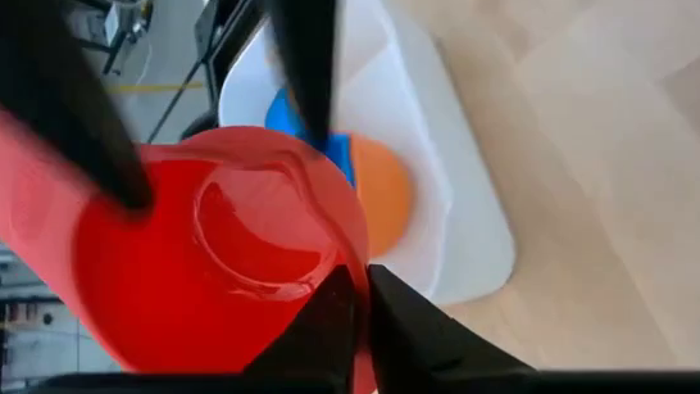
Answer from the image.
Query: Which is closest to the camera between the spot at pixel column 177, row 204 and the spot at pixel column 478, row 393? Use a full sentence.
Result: Between the spot at pixel column 177, row 204 and the spot at pixel column 478, row 393, the one closer to the camera is the spot at pixel column 478, row 393.
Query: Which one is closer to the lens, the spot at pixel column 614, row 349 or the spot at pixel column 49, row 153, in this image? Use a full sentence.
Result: Checking the spot at pixel column 614, row 349 against the spot at pixel column 49, row 153, the one with less depth is the spot at pixel column 49, row 153.
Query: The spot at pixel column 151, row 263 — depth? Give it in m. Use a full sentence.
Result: The spot at pixel column 151, row 263 sits 0.111 m from the camera.
